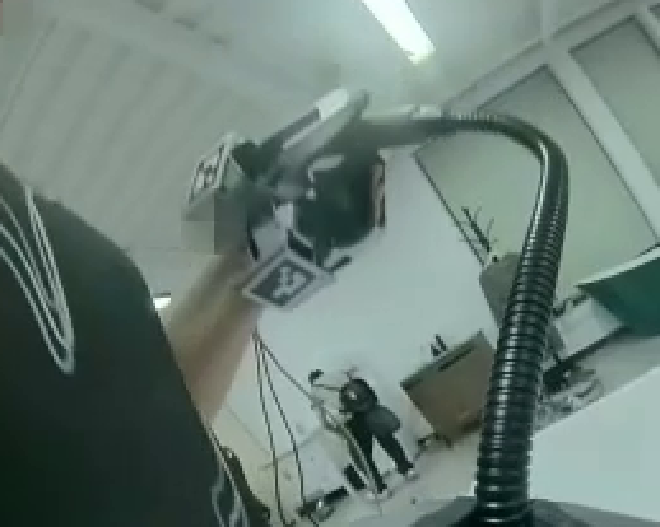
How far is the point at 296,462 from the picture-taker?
3803 millimetres

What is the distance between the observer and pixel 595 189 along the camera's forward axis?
279.8 cm

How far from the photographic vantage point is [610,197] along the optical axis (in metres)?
2.73

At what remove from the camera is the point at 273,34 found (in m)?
2.24

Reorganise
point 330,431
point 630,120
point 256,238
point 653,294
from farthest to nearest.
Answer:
point 330,431
point 630,120
point 653,294
point 256,238

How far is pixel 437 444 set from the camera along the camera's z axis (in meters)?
3.36

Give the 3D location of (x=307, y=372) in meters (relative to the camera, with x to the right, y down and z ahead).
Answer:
(-0.282, 1.156, 4.251)

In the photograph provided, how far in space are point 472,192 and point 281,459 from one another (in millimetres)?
3353

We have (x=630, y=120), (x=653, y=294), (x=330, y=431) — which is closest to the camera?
(x=653, y=294)

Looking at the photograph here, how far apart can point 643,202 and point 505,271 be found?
55.74 inches

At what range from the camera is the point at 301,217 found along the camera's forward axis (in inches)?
12.79

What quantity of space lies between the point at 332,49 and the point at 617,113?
244.6 centimetres

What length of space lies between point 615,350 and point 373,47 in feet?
9.64

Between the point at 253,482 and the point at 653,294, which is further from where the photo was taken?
the point at 253,482

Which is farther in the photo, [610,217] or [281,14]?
[610,217]

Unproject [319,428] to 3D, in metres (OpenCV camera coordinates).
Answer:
(-0.179, 1.620, 3.807)

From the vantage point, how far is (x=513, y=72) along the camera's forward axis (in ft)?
10.26

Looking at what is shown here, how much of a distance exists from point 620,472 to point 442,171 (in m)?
3.24

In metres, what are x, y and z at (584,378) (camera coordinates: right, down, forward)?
(1.734, 0.814, 2.207)

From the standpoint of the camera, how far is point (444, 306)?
3.48 m

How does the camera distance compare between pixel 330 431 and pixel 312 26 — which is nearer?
pixel 312 26

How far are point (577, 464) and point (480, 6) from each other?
310.1 cm

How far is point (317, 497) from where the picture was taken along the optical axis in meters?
3.74
